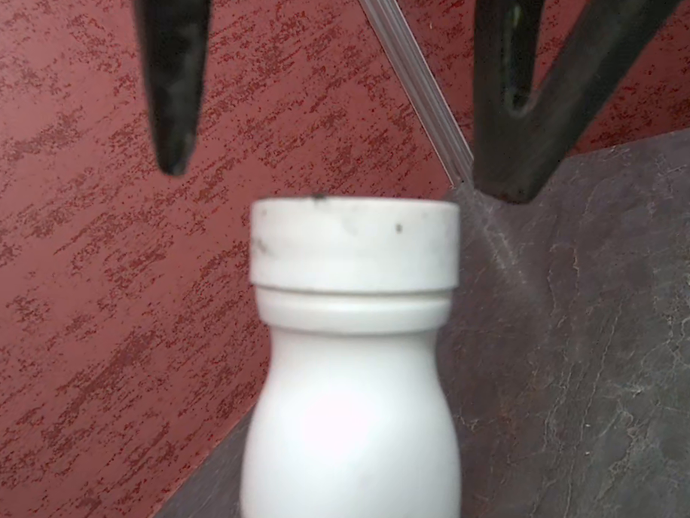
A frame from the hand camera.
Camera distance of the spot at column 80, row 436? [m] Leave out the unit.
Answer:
0.479
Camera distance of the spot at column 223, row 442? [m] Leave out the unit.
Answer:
0.523
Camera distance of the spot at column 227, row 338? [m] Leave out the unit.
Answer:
0.568
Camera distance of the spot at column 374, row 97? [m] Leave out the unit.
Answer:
0.713
